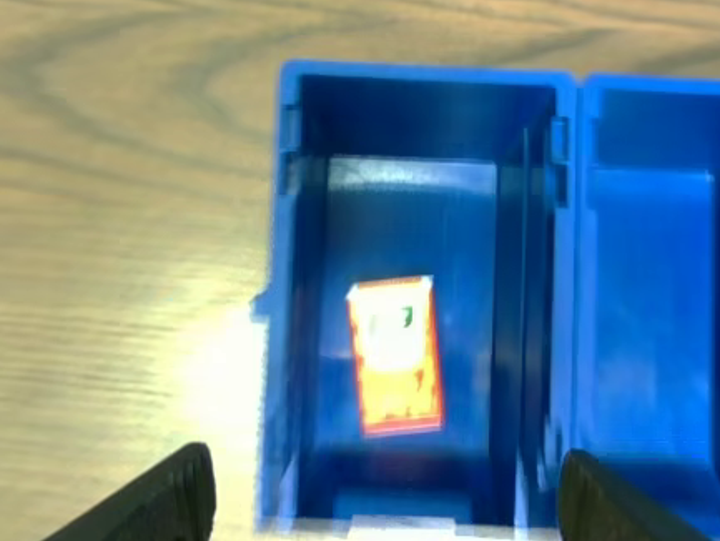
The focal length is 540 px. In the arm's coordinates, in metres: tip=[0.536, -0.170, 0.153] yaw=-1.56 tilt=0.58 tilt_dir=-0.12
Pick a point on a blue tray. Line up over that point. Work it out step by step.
Blue tray: pixel (654, 225)
Spot straight below the gripper: (367, 404)
Gap right in the image ≈ 0.130 m
Gap up in the image ≈ 0.080 m
Image right, in the arm's axes = (cos(yaw), sin(yaw)) = (cos(-1.56), sin(-1.56)) = (0.011, -1.000)
Image up, in the arm's axes = (-sin(yaw), cos(yaw)) = (1.000, 0.011)
Move = gap right × image right + gap up × image up = 0.130 × (0.011, -1.000) + 0.080 × (1.000, 0.011) = (0.081, -0.129) m
Target = tip + move = (0.536, -0.170) + (0.081, -0.129) = (0.617, -0.299) m
Distance to move = √(0.081² + (-0.129)²) = 0.152 m
Lined up to begin with (within 0.02 m)? 0.152 ≥ 0.02, so no
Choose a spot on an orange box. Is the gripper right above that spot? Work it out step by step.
Orange box: pixel (391, 303)
Spot straight below the gripper: (367, 404)
Gap right in the image ≈ 0.008 m
Gap up in the image ≈ 0.040 m
Image right, in the arm's axes = (cos(yaw), sin(yaw)) = (cos(-1.56), sin(-1.56)) = (0.011, -1.000)
Image up, in the arm's axes = (-sin(yaw), cos(yaw)) = (1.000, 0.011)
Move = gap right × image right + gap up × image up = 0.008 × (0.011, -1.000) + 0.040 × (1.000, 0.011) = (0.040, -0.008) m
Target = tip + move = (0.536, -0.170) + (0.040, -0.008) = (0.576, -0.178) m
Distance to move = √(0.040² + (-0.008)²) = 0.041 m
Lined up (within 0.02 m)? 0.041 ≥ 0.02, so no
